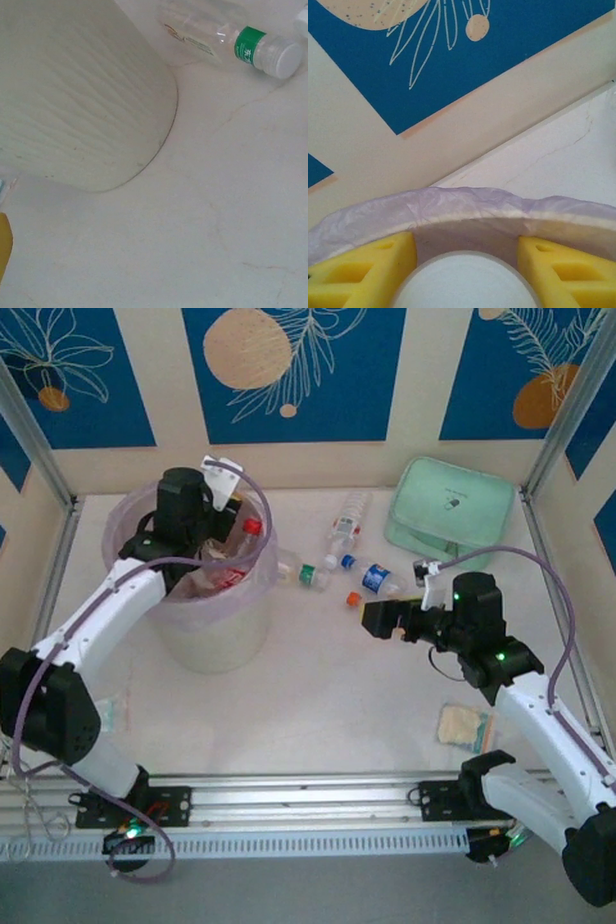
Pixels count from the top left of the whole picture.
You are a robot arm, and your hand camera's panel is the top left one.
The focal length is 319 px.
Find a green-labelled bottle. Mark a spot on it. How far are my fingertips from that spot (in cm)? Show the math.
Where the fingertips would meet: pixel (168, 229), depth ≈ 9.4 cm
Green-labelled bottle: pixel (230, 35), depth ≈ 34.9 cm
Ahead = object depth - fingertip depth = 34.9 - 9.4 = 25.5 cm
Right of the fingertips ≈ 7.2 cm
Down from the fingertips ≈ -12.2 cm
Total distance = √(ahead² + right² + down²) = √(25.5² + 7.2² + (-12.2)²) = 29.2 cm
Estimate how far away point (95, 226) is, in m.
0.396
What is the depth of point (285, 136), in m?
0.311
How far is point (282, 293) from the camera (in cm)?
25.0
